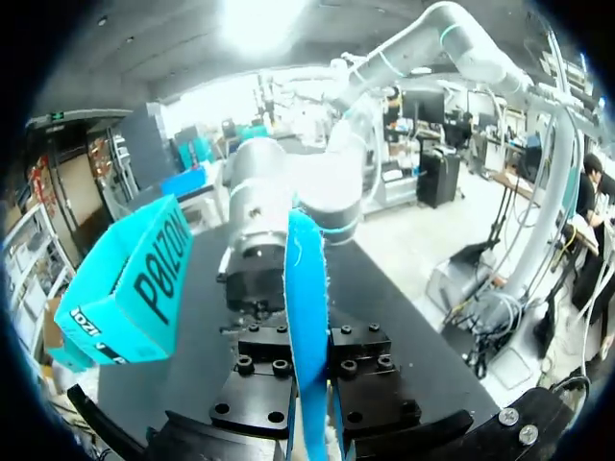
### Is the insole @ (307, 318) less than 10 centimetres away from where the picture was taken?
yes

### Checking: how far is the surface at (163, 155) from the surface at (229, 98), in cm?
Roughly 306.7 centimetres.

### The surface at (469, 299) and the insole @ (307, 318): distance, in cm?
Just about 99.5 centimetres.

